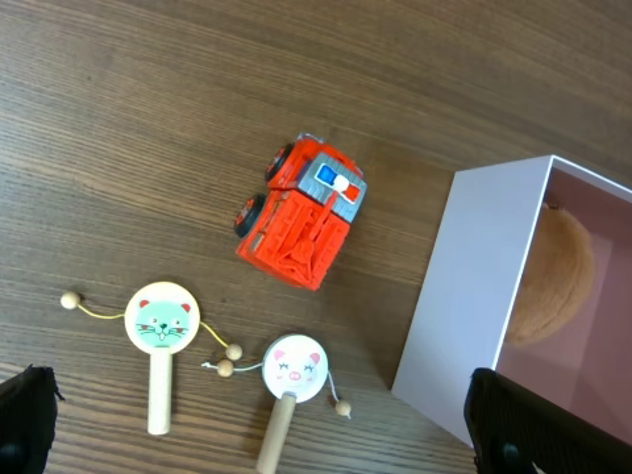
If the gripper shifted slightly right, as seen from its camera, would its distance to the brown plush become larger or smaller?
(1) smaller
(2) larger
Answer: (1) smaller
Suppose a hand presses on the camera-view right side of the brown plush and shoves it sideways; will the brown plush go toward the gripper or away from the gripper?
(1) away from the gripper
(2) toward the gripper
Answer: (2) toward the gripper
